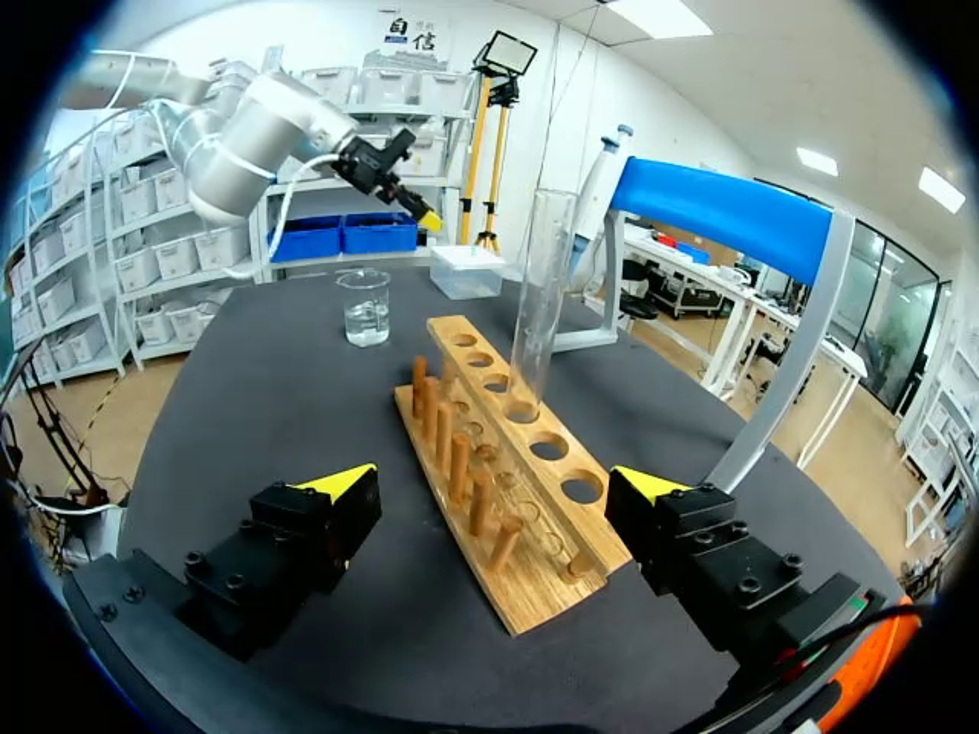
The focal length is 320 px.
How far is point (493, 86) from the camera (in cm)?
148.3
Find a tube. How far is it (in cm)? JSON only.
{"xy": [548, 248], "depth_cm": 14.1}
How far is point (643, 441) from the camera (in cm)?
29.7
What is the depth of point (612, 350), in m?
0.458
